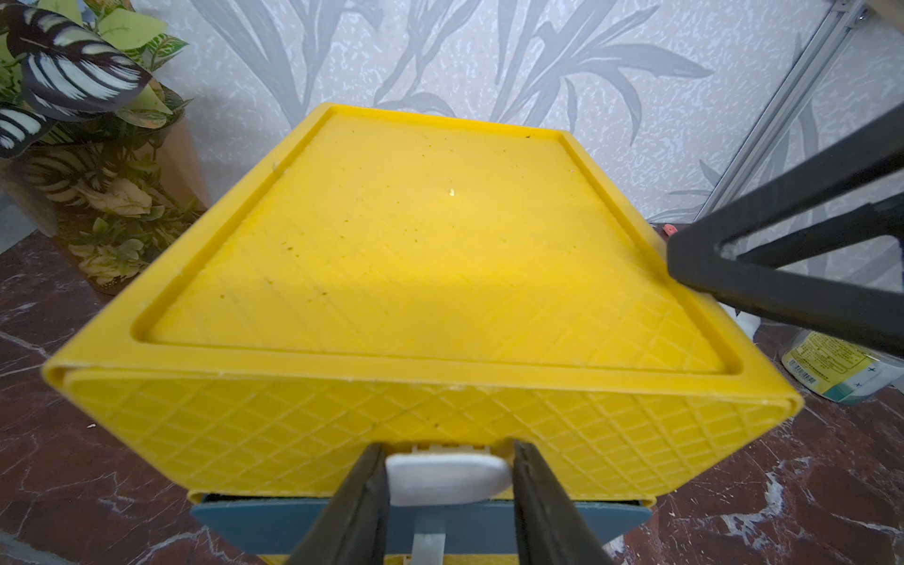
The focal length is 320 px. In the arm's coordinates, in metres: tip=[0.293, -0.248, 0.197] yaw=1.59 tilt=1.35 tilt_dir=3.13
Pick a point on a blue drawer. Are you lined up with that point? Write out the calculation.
Blue drawer: pixel (244, 518)
Where the gripper would land if lowered straight down: (450, 460)
Gap right in the image: about -0.072 m
Gap up in the image: about -0.002 m
Image right, in the arm's axes = (cos(yaw), sin(yaw)) = (cos(1.59), sin(1.59)) = (-0.019, 1.000)
Image up, in the arm's axes = (-sin(yaw), cos(yaw)) = (-1.000, -0.019)
Move = gap right * image right + gap up * image up = -0.072 * (-0.019, 1.000) + (-0.002) * (-1.000, -0.019) = (0.003, -0.072) m
New position = tip + move = (0.293, -0.248) + (0.003, -0.072) = (0.296, -0.320) m
Length of the move = sqrt(0.003^2 + (-0.072)^2) = 0.072 m
Lined up (within 0.02 m)? 0.072 >= 0.02, so no
